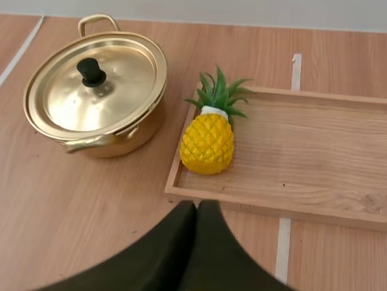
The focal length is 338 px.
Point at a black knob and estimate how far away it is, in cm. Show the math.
Location: (89, 70)
Opposite edges: (86, 58), (97, 86)
Span in pixels = sqrt((97 - 86)^2 + (86 - 58)^2) = 30 px
True span: about 3.4 cm
Depth = focal length * true span / span in pixels = 338 * 3.4 / 30 = 38.3 cm
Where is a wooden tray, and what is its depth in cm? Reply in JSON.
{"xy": [330, 156], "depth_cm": 39.2}
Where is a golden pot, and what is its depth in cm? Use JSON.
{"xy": [97, 96], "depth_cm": 38.0}
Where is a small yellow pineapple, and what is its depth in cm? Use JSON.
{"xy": [209, 140], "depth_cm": 34.8}
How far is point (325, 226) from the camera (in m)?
0.355
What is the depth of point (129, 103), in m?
0.375
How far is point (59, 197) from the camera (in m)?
0.394
